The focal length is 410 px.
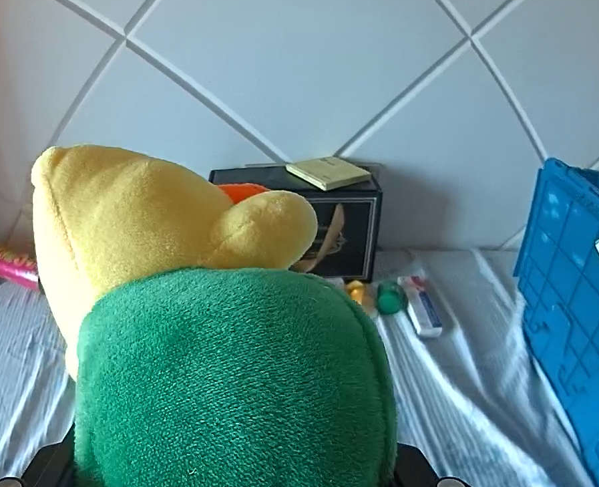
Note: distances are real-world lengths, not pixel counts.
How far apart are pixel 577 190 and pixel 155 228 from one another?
511 mm

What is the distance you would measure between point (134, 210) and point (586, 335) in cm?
51.0

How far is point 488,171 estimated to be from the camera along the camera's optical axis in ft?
2.563

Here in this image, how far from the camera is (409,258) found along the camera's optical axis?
816mm

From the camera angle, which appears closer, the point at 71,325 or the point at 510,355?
the point at 71,325

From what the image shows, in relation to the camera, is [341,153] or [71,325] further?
[341,153]

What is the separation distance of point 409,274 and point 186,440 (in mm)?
733

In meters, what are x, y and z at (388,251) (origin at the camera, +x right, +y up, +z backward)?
(0.185, -0.014, -0.847)

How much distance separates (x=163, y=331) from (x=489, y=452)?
52.0cm

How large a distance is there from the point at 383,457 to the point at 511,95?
2.674ft

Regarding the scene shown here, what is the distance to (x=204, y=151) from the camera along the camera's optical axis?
2.363 ft

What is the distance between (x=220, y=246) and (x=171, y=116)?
633mm

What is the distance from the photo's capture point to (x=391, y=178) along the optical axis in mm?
777

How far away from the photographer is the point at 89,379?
84 millimetres

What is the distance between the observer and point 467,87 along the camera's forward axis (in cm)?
69.1

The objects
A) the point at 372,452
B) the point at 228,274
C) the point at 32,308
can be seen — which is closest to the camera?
the point at 372,452

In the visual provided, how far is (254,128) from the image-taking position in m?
0.709

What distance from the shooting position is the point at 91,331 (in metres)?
0.092

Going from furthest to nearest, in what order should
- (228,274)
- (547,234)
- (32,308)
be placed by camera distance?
(32,308) > (547,234) > (228,274)

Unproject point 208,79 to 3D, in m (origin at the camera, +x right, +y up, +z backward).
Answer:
(-0.144, 0.284, -0.654)

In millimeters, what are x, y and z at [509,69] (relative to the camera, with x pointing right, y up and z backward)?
(413, 342, -673)

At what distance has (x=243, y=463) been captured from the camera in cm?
7.0

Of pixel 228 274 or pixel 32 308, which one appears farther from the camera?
pixel 32 308
